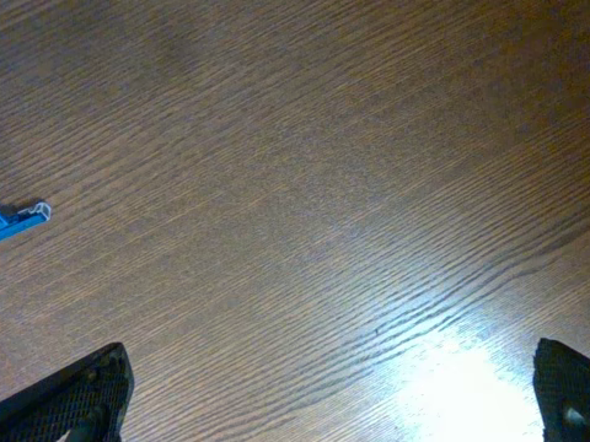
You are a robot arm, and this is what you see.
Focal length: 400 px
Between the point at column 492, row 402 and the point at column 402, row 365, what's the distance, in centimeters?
7.5 cm.
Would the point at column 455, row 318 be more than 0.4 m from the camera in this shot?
No.
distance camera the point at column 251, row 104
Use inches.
9.1 in.
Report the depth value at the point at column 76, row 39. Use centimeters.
22.1 cm.
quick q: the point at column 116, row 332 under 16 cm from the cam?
No.
